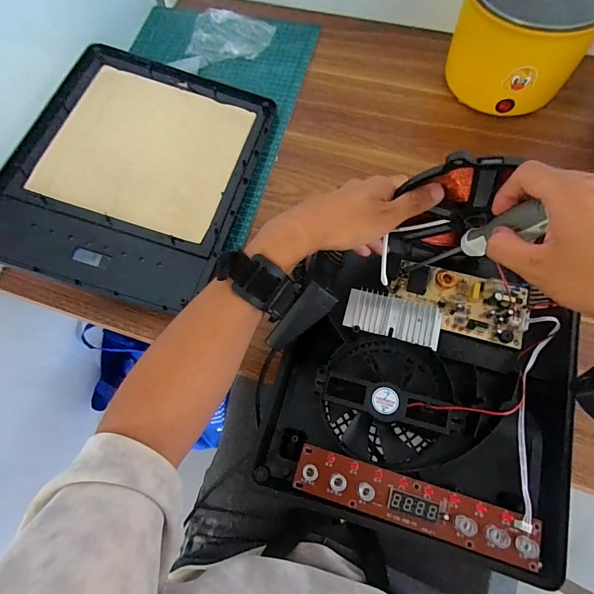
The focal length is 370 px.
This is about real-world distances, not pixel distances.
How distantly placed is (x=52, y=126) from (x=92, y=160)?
0.254ft

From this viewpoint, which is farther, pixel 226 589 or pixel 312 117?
pixel 312 117

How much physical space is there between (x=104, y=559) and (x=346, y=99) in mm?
600

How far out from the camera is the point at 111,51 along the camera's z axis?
546 mm

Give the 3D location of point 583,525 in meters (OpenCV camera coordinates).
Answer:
(0.764, 0.609, 0.957)

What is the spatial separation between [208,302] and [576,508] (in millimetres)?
1215

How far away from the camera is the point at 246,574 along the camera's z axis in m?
0.330

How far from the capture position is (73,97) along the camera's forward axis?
510 millimetres

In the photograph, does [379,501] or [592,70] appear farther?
[592,70]

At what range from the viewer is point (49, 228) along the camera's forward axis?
43.1 cm

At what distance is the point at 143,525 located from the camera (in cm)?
23.1

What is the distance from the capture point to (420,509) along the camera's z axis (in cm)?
30.7

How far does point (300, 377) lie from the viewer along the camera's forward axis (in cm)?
37.7

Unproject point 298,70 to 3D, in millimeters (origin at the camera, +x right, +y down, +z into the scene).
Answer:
(2, -350, 588)

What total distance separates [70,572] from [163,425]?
9.5 centimetres

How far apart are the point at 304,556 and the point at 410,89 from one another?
65.1cm

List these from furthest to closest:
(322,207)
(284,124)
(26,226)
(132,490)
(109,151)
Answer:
(284,124) > (109,151) > (26,226) > (322,207) > (132,490)

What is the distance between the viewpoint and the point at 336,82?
0.579m

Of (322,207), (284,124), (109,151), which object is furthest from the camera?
(284,124)

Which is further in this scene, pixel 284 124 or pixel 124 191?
pixel 284 124

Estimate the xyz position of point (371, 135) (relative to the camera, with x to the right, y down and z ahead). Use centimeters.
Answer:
(10.5, -22.6, 53.0)

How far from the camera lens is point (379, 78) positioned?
581mm

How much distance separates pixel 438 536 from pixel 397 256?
0.277 m
